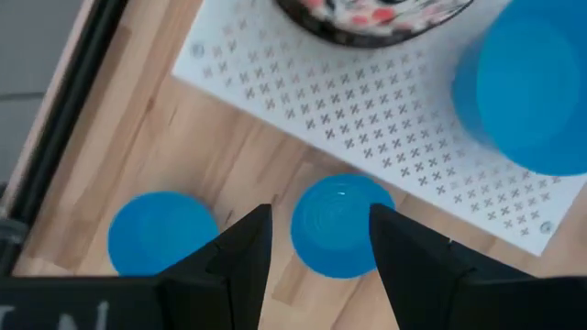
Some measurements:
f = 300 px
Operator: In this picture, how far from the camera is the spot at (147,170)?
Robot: Approximately 0.346 m.
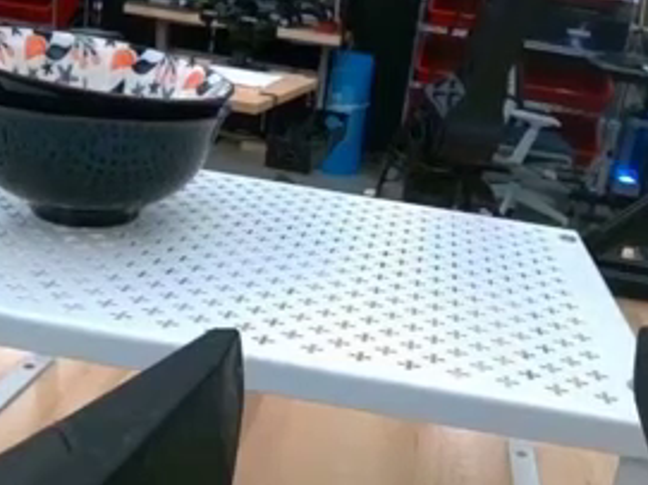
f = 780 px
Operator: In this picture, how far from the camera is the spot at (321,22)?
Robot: Approximately 3.426 m.
